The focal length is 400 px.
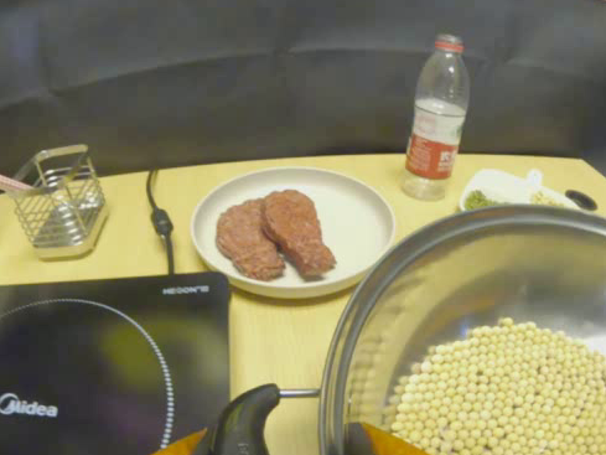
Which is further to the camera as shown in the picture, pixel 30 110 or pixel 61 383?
pixel 30 110

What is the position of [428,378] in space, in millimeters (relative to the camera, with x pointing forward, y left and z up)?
(212, -76, -100)

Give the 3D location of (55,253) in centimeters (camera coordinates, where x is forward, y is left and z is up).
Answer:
(39.3, 28.5, -2.9)

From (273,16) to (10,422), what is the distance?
574mm

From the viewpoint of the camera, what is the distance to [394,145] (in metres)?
0.614

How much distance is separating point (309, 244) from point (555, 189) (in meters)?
0.423

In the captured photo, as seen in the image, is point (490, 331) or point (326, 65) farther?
point (326, 65)

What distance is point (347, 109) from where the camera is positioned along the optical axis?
571mm

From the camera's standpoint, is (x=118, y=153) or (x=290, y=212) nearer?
(x=290, y=212)

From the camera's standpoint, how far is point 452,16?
481mm

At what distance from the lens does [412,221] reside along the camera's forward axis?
1.533ft

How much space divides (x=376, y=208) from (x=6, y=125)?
554mm

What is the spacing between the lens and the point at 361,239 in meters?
0.430

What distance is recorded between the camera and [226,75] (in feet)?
1.668

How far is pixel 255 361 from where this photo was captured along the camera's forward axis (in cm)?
30.4

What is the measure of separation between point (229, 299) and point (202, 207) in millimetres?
178

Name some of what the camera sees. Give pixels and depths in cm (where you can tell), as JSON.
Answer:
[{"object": "wire basket", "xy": [60, 200]}, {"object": "water bottle", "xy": [433, 117]}, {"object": "steel pot", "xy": [535, 274], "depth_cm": 24.2}, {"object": "black induction cooktop", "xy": [52, 393], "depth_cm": 20.6}]

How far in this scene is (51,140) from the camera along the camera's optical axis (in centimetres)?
50.2
